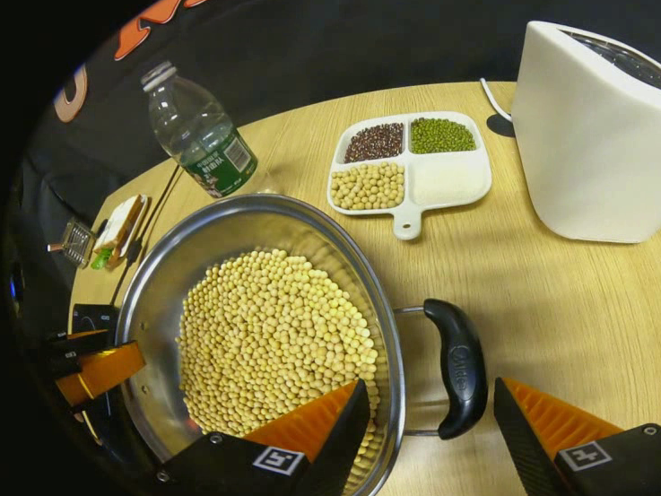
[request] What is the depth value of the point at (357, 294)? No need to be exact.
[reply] about 8 in
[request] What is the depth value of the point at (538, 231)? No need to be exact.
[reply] about 7 in
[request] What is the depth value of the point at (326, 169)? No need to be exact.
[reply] about 12 in
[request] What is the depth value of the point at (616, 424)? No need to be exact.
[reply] about 3 in
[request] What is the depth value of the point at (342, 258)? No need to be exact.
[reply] about 7 in
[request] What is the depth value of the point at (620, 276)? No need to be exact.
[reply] about 5 in
